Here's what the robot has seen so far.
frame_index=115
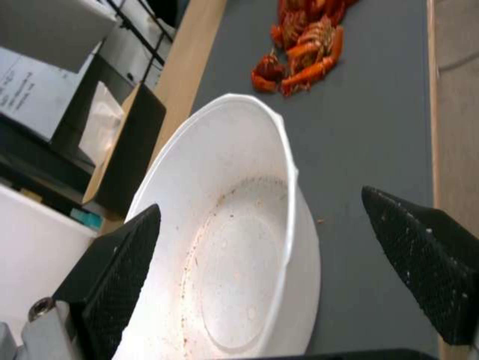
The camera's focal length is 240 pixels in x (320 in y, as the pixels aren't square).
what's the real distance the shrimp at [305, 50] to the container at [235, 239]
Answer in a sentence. Measured in 3D, the distance from the shrimp at [305, 50] to the container at [235, 239] is 0.193 m.
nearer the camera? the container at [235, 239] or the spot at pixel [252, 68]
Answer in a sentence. The container at [235, 239] and the spot at pixel [252, 68] differ in depth, and the closer of them is the container at [235, 239].
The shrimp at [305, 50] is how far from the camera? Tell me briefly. The shrimp at [305, 50] sits 0.302 m from the camera.
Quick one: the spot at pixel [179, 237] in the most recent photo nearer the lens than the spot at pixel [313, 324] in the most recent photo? no
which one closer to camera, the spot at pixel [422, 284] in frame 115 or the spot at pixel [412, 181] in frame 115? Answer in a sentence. Measured from the camera, the closer of the spot at pixel [422, 284] in frame 115 and the spot at pixel [412, 181] in frame 115 is the spot at pixel [422, 284] in frame 115.
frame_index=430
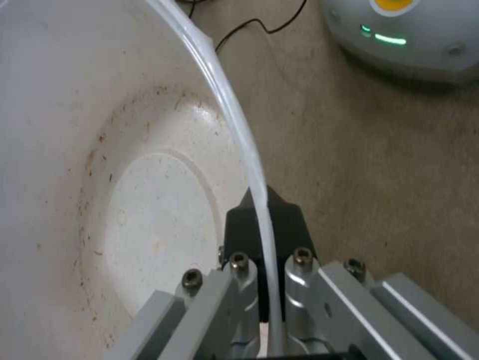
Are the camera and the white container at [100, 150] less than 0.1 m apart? no
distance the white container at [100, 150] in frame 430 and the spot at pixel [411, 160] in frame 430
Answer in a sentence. distance from the white container at [100, 150] in frame 430 to the spot at pixel [411, 160] in frame 430 is roughly 0.690 m
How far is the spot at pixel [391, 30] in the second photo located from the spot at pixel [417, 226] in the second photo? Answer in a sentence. The actual distance between the spot at pixel [391, 30] in the second photo and the spot at pixel [417, 226] in the second photo is close to 0.362 m.
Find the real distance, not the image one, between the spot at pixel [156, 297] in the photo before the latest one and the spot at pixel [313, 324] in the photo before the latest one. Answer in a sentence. A string stretched from the spot at pixel [156, 297] in the photo before the latest one to the spot at pixel [313, 324] in the photo before the latest one would measure 0.179 m.
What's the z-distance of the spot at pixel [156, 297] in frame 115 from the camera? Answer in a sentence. Looking through the camera, the spot at pixel [156, 297] in frame 115 is about 0.282 m away.
